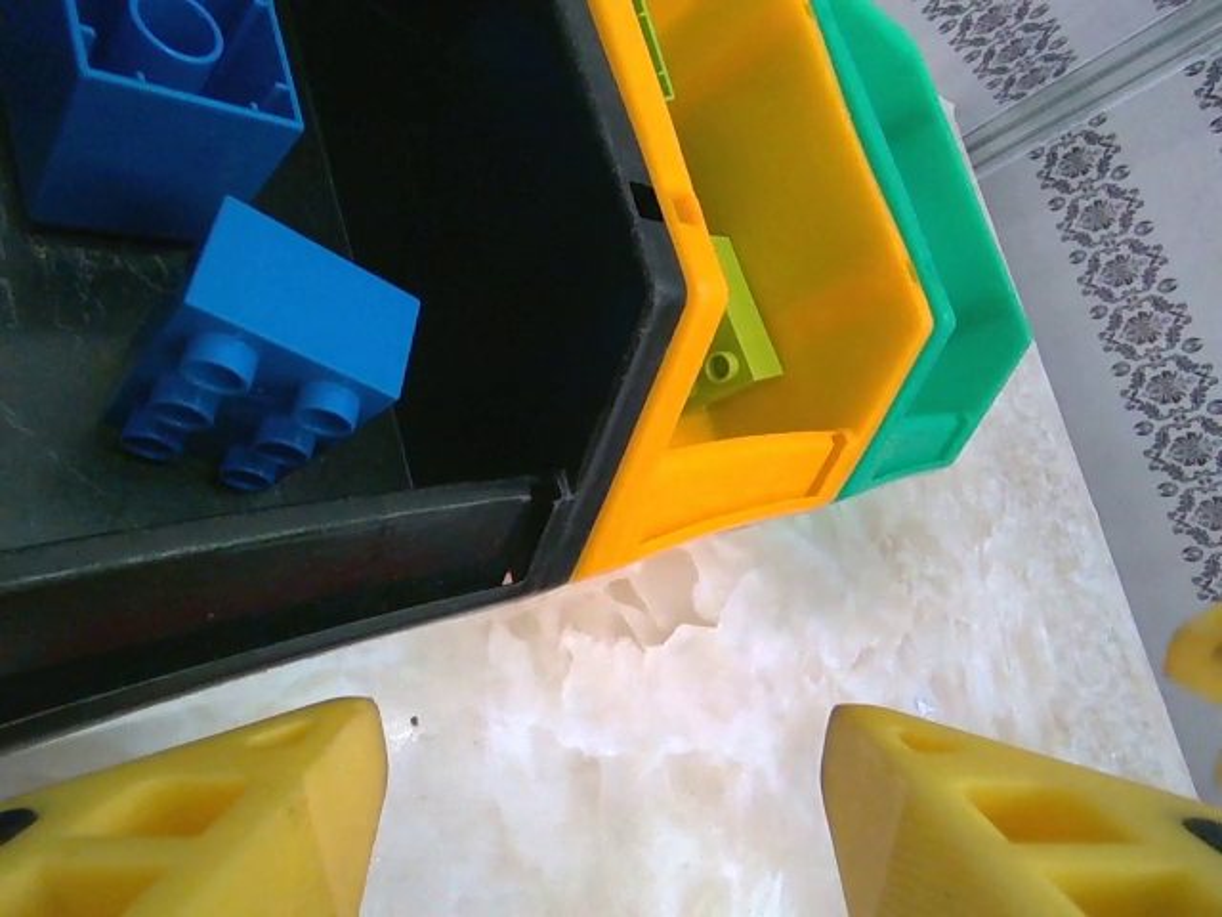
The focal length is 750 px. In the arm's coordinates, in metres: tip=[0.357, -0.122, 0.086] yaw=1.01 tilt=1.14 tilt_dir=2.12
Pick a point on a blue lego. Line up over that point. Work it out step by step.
Blue lego: at (281, 348)
Going straight down, the gripper lands at: (329, 777)
Gap right in the image ~ -0.042 m
Gap up in the image ~ 0.050 m
Image right, in the arm's axes = (cos(yaw), sin(yaw)) = (cos(1.01), sin(1.01)) = (0.532, 0.847)
Image up, in the arm's axes = (-sin(yaw), cos(yaw)) = (-0.847, 0.532)
Move = gap right * image right + gap up * image up = -0.042 * (0.532, 0.847) + 0.050 * (-0.847, 0.532) = (-0.065, -0.009) m
New position = tip + move = (0.357, -0.122) + (-0.065, -0.009) = (0.292, -0.131) m
Distance to move = sqrt((-0.065)**2 + (-0.009)**2) = 0.066 m
Already lined up (within 0.02 m)? 0.066 >= 0.02, so no
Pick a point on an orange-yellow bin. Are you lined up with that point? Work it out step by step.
Orange-yellow bin: at (783, 182)
Going straight down, the gripper lands at: (329, 777)
Gap right in the image ~ 0.084 m
Gap up in the image ~ 0.173 m
Image right, in the arm's axes = (cos(yaw), sin(yaw)) = (cos(1.01), sin(1.01)) = (0.532, 0.847)
Image up, in the arm's axes = (-sin(yaw), cos(yaw)) = (-0.847, 0.532)
Move = gap right * image right + gap up * image up = 0.084 * (0.532, 0.847) + 0.173 * (-0.847, 0.532) = (-0.102, 0.163) m
New position = tip + move = (0.357, -0.122) + (-0.102, 0.163) = (0.255, 0.041) m
Distance to move = sqrt((-0.102)**2 + 0.163**2) = 0.192 m
Lined up (within 0.02 m)? 0.192 >= 0.02, so no
